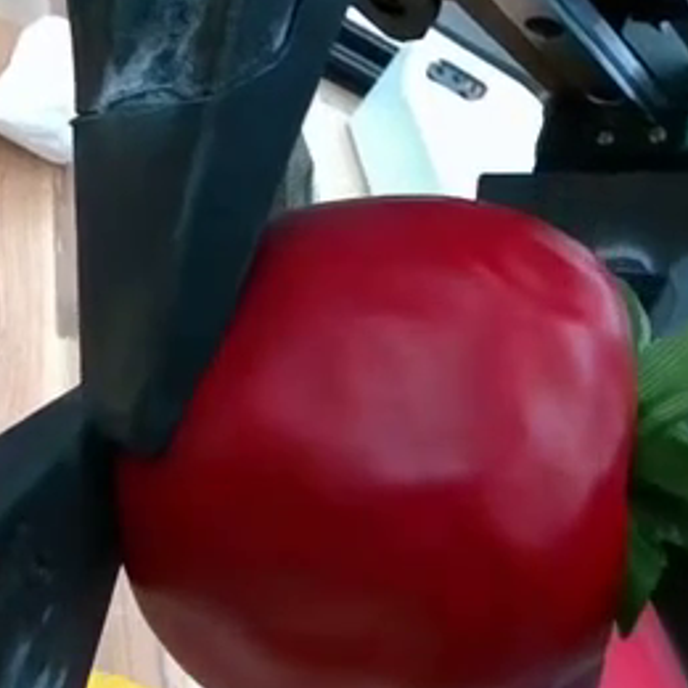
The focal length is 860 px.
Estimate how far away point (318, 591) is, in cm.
8.1
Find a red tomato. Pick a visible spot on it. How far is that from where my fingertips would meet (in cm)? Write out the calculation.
Where the fingertips would meet: pixel (371, 413), depth: about 10.9 cm
Red tomato: pixel (374, 525), depth: about 7.8 cm
Ahead = object depth - fingertip depth = 7.8 - 10.9 = -3.1 cm
Right of the fingertips: about -0.3 cm
Down from the fingertips: about 0.5 cm
Total distance = sqrt(ahead^2 + right^2 + down^2) = sqrt((-3.1)^2 + (-0.3)^2 + 0.5^2) = 3.2 cm
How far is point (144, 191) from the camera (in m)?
0.087
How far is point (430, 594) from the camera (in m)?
0.078
